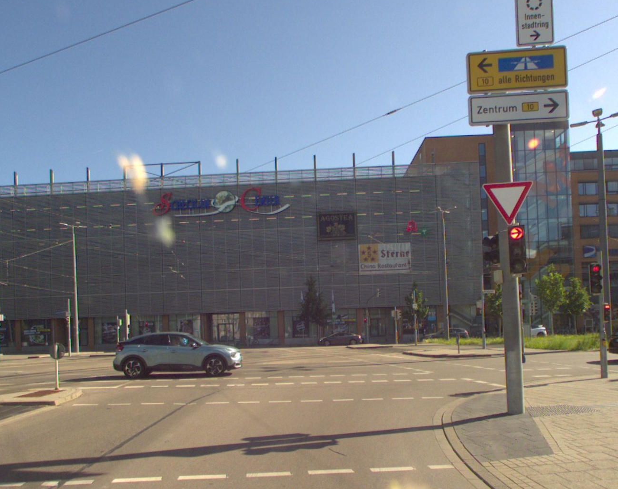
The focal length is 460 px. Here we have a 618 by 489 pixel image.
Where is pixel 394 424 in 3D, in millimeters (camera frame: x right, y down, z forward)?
(1381, 2877, 7221)

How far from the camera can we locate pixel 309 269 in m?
63.1

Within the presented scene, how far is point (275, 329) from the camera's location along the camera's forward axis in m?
62.4

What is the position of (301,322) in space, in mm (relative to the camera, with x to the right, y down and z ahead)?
(-1182, 10574, 62403)

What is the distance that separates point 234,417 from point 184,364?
7.51 metres

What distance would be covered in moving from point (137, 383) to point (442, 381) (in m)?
8.82

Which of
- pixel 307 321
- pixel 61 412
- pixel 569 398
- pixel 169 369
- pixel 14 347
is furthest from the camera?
pixel 14 347

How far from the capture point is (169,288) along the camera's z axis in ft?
206

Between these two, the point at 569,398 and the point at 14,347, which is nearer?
the point at 569,398

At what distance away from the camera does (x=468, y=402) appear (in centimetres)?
924

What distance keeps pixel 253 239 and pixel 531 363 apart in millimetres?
49306

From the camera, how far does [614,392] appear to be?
9.54m

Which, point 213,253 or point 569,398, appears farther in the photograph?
point 213,253

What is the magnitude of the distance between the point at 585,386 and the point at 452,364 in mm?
7459

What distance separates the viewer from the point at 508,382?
40.7ft

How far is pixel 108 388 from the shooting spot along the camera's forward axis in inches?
469

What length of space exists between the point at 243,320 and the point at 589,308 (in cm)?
4974

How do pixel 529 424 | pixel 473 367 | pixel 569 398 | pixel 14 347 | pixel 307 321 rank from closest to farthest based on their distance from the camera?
pixel 529 424 < pixel 569 398 < pixel 473 367 < pixel 307 321 < pixel 14 347

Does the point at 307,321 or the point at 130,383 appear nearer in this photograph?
the point at 130,383

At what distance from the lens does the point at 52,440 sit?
611cm

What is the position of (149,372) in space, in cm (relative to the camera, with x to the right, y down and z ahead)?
(-537, 416, 1476)

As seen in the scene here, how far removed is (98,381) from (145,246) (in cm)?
5277

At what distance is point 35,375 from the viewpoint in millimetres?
17215
